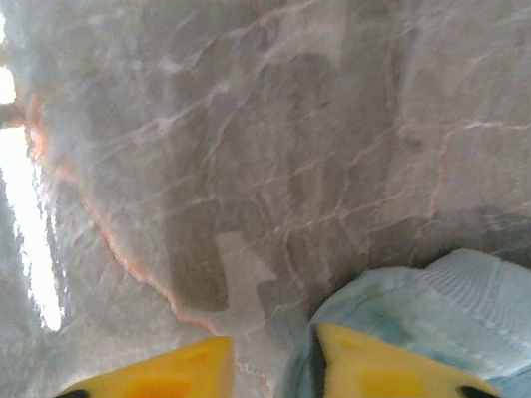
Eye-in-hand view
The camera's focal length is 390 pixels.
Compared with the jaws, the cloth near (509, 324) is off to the right.
